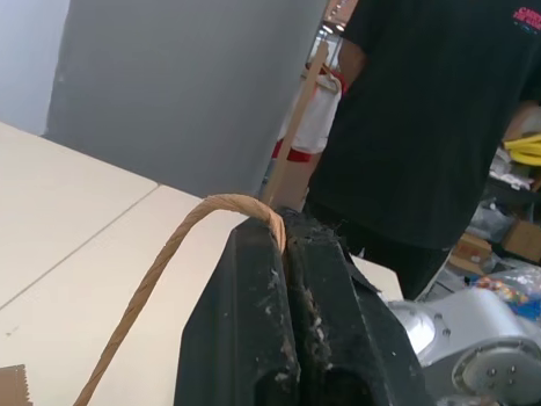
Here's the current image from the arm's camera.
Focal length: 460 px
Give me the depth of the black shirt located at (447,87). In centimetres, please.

Looks like 89.7cm.

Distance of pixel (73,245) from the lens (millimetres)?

Estimated at 464mm.

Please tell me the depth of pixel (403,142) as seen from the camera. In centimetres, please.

92.5cm.

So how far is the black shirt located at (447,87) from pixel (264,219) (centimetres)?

~91.1cm

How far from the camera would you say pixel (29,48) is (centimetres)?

Close to 80.8cm.

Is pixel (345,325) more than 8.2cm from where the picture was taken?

No.

